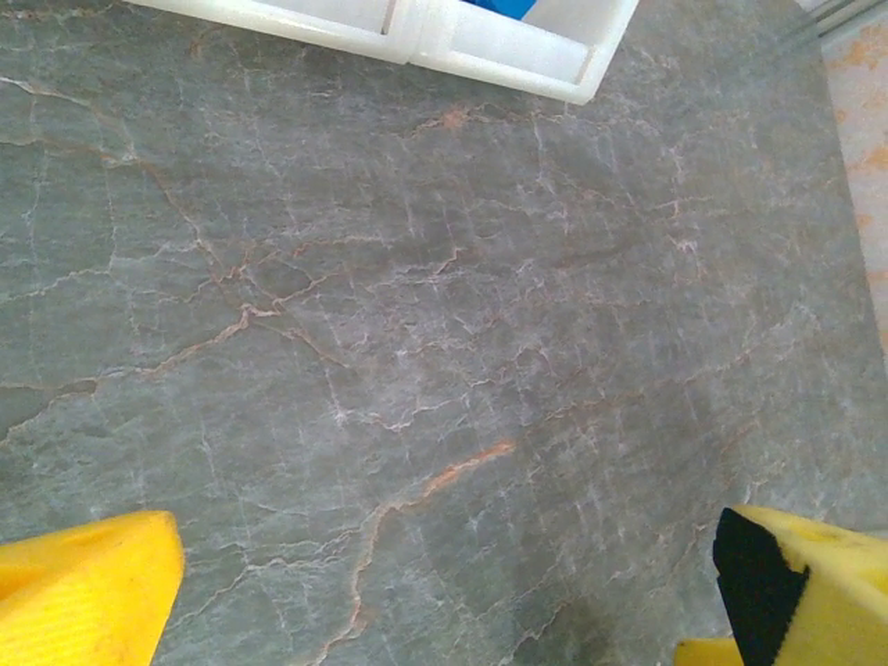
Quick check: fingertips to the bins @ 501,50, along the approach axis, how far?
21.9cm
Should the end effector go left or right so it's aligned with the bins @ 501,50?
right
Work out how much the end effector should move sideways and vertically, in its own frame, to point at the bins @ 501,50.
right 2.6cm, up 8.1cm
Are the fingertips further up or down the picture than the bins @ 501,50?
down
